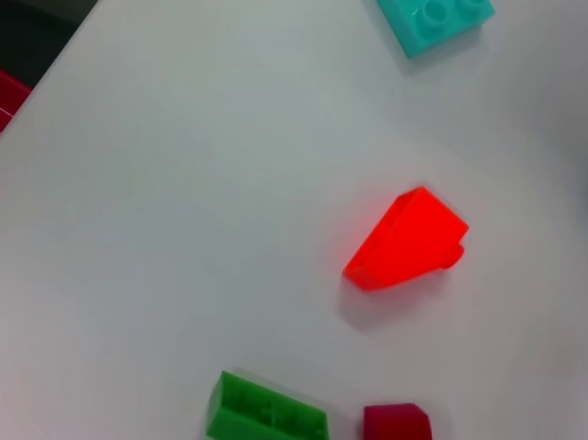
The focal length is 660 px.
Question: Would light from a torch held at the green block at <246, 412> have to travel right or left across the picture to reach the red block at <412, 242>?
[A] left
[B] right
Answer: [B] right

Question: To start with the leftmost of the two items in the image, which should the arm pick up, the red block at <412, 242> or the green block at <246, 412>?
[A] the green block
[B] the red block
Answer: [A] the green block

